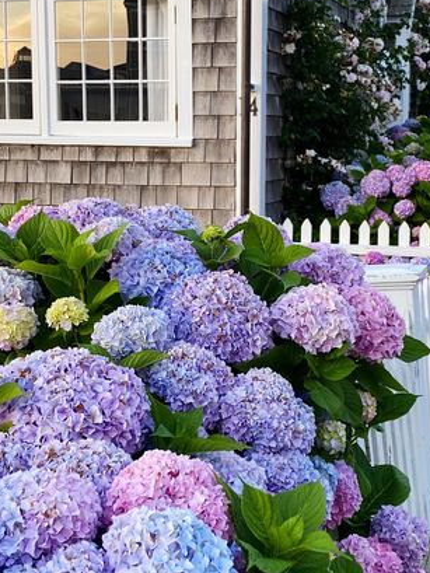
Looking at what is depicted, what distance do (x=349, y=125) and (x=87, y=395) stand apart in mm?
6622

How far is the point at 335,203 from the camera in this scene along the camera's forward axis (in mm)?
7671

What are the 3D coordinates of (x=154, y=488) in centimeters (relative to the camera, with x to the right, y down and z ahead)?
(-9, 29, 143)

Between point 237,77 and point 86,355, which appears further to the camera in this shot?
point 237,77

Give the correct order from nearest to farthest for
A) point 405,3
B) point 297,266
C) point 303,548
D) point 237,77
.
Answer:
point 303,548 → point 297,266 → point 237,77 → point 405,3

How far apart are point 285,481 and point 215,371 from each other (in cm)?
27

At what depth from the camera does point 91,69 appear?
7271mm

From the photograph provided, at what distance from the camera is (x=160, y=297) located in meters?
2.12

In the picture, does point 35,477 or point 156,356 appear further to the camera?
point 156,356

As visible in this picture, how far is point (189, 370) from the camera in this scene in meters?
1.87

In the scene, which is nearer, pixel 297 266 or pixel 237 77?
pixel 297 266

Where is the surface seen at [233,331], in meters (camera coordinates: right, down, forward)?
(0.04, 0.09, 1.99)

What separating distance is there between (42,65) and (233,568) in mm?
6458

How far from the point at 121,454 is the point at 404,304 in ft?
7.66

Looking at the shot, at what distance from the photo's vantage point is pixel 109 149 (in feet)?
23.9

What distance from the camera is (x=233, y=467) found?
1691mm

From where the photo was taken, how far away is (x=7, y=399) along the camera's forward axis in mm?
1678

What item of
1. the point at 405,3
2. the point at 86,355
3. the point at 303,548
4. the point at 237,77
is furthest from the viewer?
the point at 405,3

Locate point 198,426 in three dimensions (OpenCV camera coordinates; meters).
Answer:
(-0.03, 0.24, 1.72)

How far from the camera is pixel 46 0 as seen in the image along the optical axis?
7227 millimetres

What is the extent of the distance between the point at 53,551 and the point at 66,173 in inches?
246

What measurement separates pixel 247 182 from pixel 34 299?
508cm

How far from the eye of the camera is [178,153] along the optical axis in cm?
717
